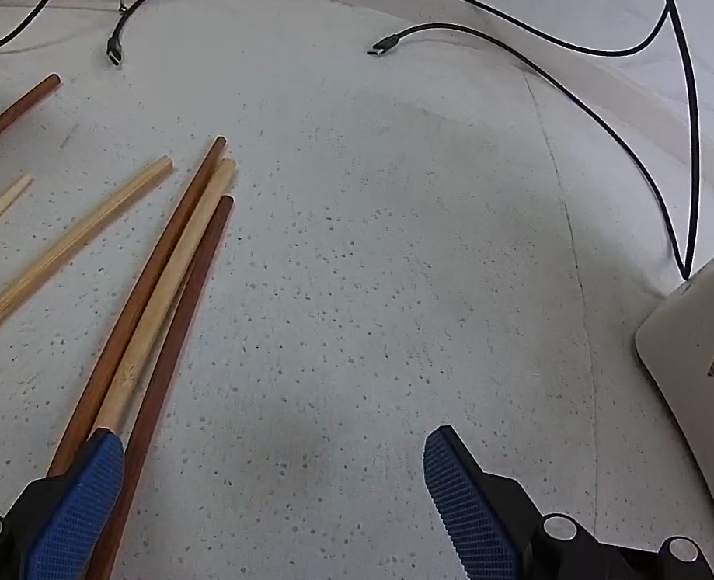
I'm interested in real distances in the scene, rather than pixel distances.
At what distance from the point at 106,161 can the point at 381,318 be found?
0.13 m

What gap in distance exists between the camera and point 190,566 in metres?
0.11

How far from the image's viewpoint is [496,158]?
0.26 m

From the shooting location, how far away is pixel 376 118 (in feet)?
0.79

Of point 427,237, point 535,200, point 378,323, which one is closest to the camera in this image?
point 378,323

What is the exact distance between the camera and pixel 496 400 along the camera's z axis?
16.8cm

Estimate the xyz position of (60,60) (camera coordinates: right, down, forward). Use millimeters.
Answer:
(-160, -134, 208)

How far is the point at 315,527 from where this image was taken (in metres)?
0.12

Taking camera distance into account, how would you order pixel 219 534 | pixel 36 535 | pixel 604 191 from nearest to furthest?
1. pixel 36 535
2. pixel 219 534
3. pixel 604 191

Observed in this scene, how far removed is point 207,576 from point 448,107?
0.27 metres

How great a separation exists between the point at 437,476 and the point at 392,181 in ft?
0.47

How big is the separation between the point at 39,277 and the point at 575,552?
0.17 m

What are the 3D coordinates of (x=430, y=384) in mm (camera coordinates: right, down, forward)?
(26, 32, 163)

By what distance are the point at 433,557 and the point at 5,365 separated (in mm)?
148

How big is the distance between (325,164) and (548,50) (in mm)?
260

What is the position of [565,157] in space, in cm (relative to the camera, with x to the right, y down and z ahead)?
(14.0, -8.7, 28.5)

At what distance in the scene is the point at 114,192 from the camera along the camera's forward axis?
16.8cm

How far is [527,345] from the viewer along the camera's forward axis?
187 mm

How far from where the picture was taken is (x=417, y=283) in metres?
0.19

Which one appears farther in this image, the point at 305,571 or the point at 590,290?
the point at 590,290

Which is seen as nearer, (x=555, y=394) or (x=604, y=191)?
(x=555, y=394)

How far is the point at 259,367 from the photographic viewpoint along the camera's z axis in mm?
147

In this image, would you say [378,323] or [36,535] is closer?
[36,535]
